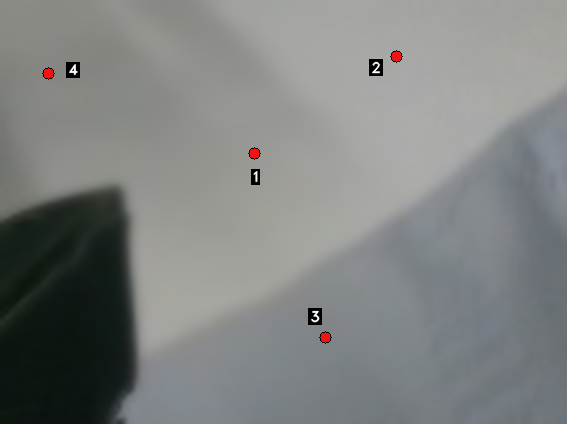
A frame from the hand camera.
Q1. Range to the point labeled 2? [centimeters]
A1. 32.5 cm

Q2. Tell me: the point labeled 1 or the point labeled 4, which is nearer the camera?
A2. The point labeled 1

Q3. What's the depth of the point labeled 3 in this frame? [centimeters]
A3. 23.0 cm

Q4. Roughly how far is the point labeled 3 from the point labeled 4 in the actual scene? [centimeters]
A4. 18.7 cm

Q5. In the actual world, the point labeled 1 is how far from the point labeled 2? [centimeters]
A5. 6.5 cm

